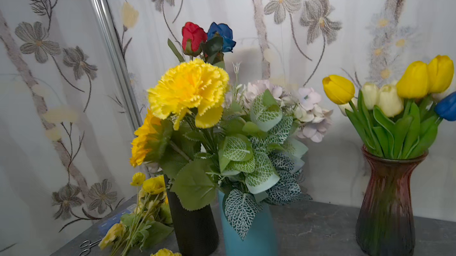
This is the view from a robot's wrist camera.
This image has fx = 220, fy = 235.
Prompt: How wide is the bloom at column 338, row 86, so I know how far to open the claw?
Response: about 40 millimetres

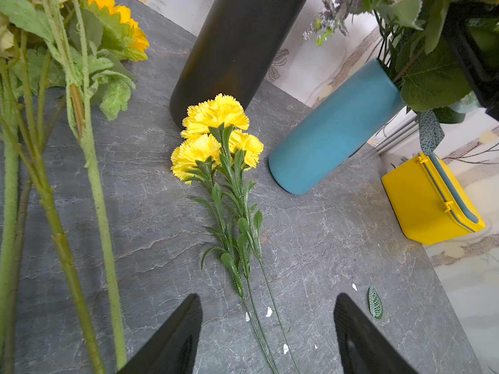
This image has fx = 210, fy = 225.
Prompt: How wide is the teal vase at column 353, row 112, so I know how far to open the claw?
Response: about 80 millimetres

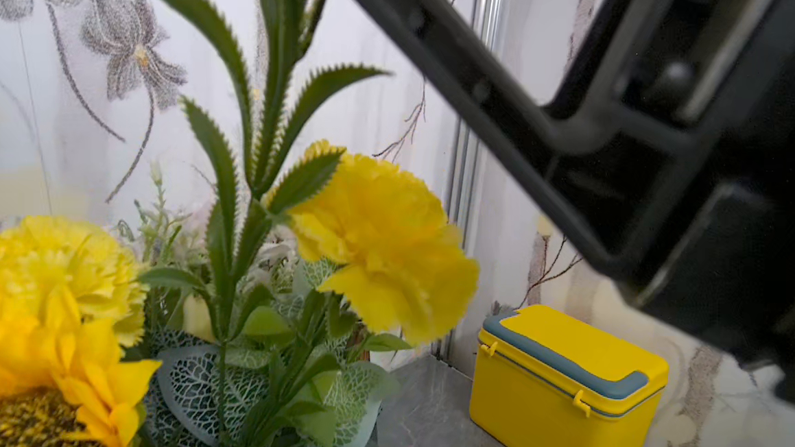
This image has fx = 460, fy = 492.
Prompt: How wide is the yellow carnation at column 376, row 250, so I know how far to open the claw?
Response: about 56 millimetres

